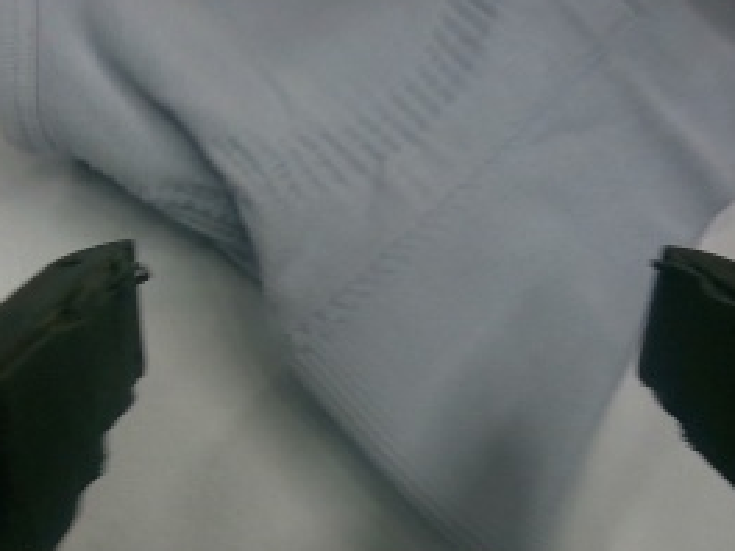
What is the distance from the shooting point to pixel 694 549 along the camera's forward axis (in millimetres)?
128

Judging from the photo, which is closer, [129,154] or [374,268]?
[129,154]

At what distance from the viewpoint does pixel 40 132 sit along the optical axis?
111mm

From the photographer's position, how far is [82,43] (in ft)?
0.350

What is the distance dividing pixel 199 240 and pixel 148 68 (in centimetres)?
4.8

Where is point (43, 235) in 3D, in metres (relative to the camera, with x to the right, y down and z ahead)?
(-0.077, -0.010, 0.138)

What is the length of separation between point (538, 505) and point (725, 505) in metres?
0.042

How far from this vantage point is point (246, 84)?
12.4cm

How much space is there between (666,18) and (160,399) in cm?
20.3

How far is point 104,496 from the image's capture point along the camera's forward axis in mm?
113

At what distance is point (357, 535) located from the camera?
0.118m

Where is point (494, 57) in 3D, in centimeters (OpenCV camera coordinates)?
(3.6, -6.3, 17.2)

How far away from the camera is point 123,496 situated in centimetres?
11.3

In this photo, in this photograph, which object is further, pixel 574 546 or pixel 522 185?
pixel 522 185

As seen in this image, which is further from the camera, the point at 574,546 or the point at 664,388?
the point at 574,546

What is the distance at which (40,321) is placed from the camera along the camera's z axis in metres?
0.069

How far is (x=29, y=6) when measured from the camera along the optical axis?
0.103 metres

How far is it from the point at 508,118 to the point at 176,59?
92mm

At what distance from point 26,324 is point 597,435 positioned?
118mm

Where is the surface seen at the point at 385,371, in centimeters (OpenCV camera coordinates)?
(0.4, 2.0, 12.9)

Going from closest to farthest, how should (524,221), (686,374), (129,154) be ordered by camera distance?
1. (686,374)
2. (129,154)
3. (524,221)

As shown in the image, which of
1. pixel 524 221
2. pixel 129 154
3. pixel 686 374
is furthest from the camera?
pixel 524 221

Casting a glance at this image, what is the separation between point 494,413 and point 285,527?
0.163 feet
